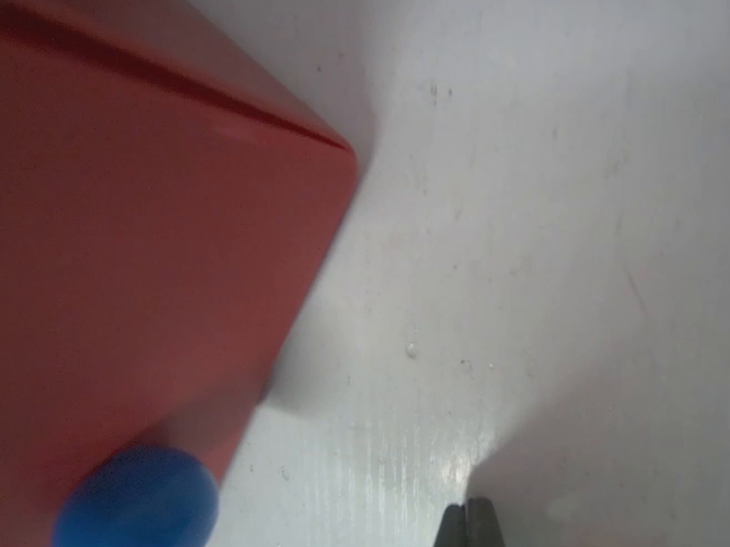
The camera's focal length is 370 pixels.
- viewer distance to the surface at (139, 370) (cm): 8.2
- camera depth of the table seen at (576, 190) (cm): 7.1
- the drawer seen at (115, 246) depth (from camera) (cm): 6.5
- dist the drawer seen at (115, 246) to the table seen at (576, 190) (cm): 8.2
